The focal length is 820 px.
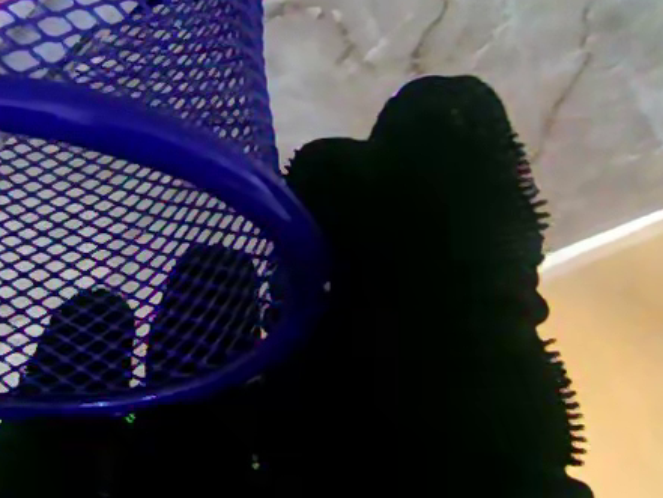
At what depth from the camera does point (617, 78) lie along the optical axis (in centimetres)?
32.3

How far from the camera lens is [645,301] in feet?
1.48

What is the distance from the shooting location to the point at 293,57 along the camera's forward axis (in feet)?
0.81

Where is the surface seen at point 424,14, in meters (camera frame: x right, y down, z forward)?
(0.025, -0.068, 0.251)

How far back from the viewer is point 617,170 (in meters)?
0.40

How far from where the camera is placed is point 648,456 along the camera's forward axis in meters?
0.42

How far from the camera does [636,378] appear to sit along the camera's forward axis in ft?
1.43

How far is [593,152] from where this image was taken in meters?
0.37

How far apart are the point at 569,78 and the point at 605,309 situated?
0.17 m

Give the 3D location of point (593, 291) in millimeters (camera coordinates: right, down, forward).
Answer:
(127, 21, 461)

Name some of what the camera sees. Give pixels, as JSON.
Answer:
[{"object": "pen cup", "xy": [39, 60]}]

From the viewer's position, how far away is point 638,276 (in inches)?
17.93
